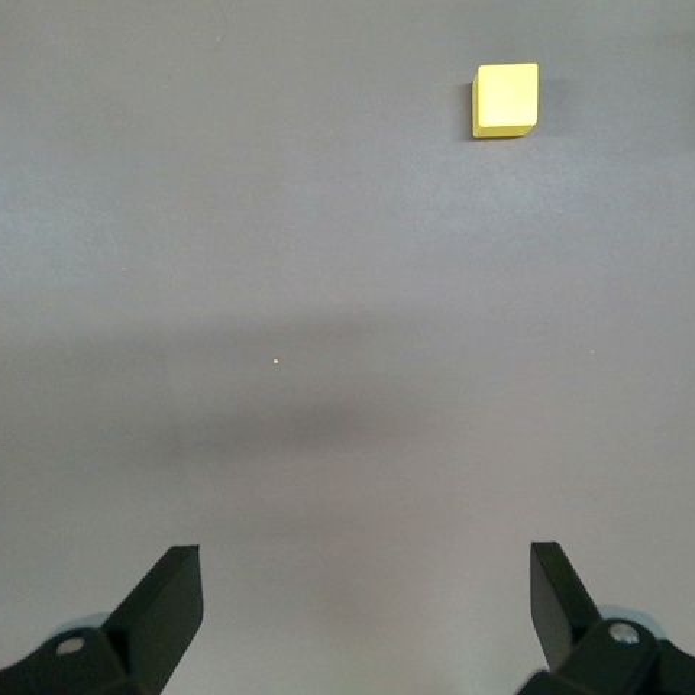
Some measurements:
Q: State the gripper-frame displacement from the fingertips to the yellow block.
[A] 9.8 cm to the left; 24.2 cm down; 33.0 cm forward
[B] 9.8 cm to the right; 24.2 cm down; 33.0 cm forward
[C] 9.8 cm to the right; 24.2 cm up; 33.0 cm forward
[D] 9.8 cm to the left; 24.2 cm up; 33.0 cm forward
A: [C] 9.8 cm to the right; 24.2 cm up; 33.0 cm forward
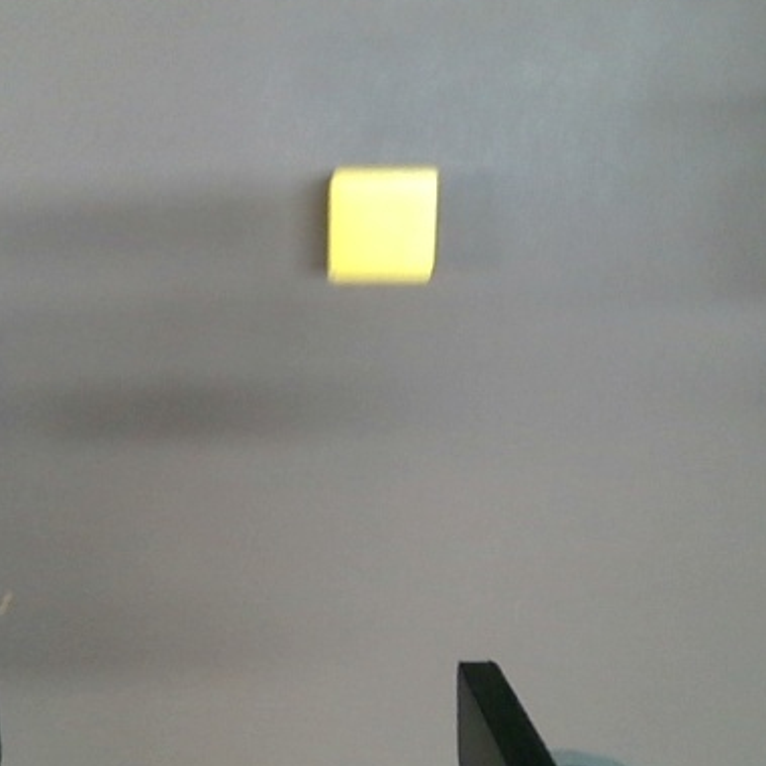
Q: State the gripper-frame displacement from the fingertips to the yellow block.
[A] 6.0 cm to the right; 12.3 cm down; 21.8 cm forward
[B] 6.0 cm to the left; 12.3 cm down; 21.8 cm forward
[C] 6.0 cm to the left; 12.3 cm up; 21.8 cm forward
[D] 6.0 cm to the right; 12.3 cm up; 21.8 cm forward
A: [D] 6.0 cm to the right; 12.3 cm up; 21.8 cm forward
